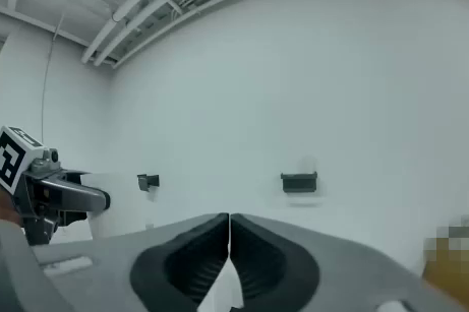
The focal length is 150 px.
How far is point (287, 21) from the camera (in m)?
0.861
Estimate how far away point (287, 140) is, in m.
0.802
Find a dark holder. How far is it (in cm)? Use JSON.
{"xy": [300, 183], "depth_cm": 69.3}
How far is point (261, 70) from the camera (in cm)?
91.3
